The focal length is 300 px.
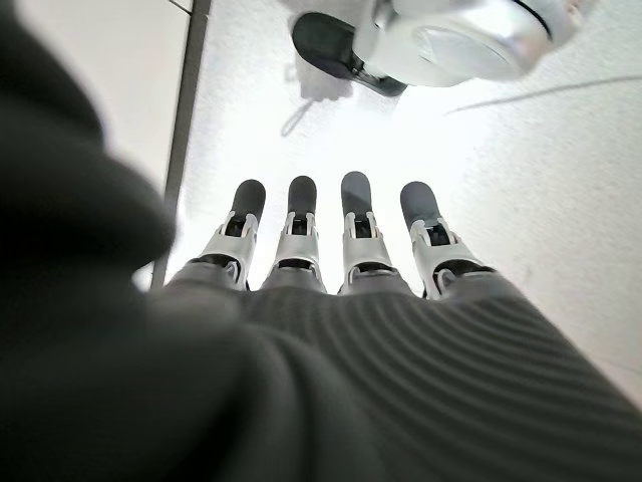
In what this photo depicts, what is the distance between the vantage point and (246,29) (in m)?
0.377

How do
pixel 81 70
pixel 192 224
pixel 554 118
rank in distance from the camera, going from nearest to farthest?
1. pixel 81 70
2. pixel 554 118
3. pixel 192 224

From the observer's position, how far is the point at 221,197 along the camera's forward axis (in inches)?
18.36

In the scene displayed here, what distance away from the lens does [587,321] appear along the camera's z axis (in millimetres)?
420

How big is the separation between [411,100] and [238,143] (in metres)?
0.238

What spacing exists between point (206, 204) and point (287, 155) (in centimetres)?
15.2

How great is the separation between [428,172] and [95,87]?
38.3 centimetres

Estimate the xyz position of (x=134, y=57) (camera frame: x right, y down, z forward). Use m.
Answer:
(-0.154, -0.178, 0.288)

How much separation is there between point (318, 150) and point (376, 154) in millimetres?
79

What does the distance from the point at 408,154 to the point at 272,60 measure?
215 millimetres

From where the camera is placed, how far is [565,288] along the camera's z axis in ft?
1.358

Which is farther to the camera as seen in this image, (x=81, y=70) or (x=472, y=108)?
(x=472, y=108)

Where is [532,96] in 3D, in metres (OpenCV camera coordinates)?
(0.283, -0.174, 0.355)

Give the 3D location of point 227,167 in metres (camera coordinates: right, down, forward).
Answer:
(-0.102, -0.113, 0.448)

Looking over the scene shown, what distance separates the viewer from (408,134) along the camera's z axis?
1.280ft

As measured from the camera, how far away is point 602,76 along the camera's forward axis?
33.2 centimetres

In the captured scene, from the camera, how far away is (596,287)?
405mm

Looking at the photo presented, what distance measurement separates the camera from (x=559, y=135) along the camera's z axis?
362mm

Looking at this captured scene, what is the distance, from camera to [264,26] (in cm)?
37.4

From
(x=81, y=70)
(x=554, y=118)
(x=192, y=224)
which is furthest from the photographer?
(x=192, y=224)

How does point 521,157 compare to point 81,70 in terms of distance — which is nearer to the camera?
point 81,70

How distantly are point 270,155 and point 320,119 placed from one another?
0.085 metres

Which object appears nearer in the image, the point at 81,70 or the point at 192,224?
the point at 81,70
